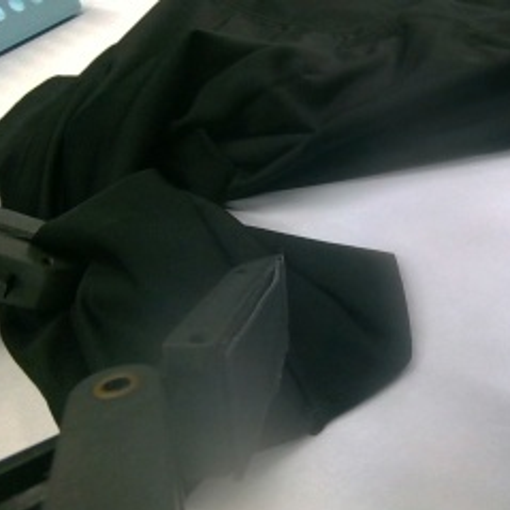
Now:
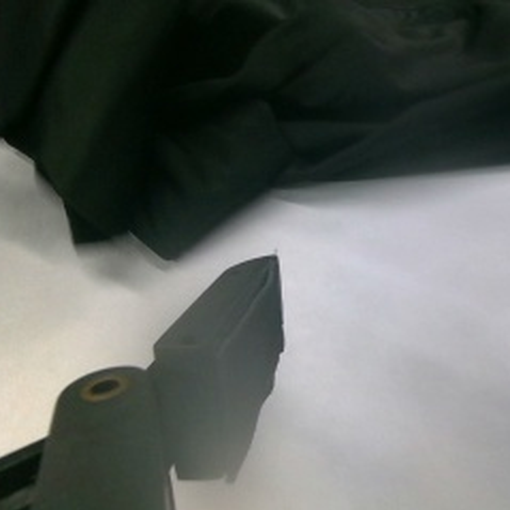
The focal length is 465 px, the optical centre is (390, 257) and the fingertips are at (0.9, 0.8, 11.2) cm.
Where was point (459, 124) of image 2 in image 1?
[386, 130]
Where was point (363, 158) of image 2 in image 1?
[297, 166]
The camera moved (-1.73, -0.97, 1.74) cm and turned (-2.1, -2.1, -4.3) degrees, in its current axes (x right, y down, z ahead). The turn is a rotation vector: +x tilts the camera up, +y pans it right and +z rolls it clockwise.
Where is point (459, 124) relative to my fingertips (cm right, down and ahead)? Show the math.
Match in image 1: (386, 130)
Lens distortion: small
Corrected for the turn = (386, 130) rotated by (2.1, 2.1, 4.3) degrees = (413, 112)
Shift in x = 413 - 459 = -46 px
Pixels from centre = 413 - 390 = 23 px
Depth = (focal length * move right - pixels from centre * move ahead) / shift = (465 * (-1.73) - 23 * 1.74) / (-46) = (-804.45 - 40.02) / (-46) = -844.47 / (-46) = 18.4 cm
Right of the camera = (x - centre x) * depth / focal length = (459 - 390) * 18.4 / 465 = 2.7 cm
Down from the camera = (y - centre y) * depth / focal length = (124 - 257) * 18.4 / 465 = -5.3 cm
Offset = (right, down, depth) - fingertips = (2.7, -5.3, 18.4) - (0.9, 0.8, 11.2) = (1.8, -6.1, 7.2) cm
Between the fingers? no
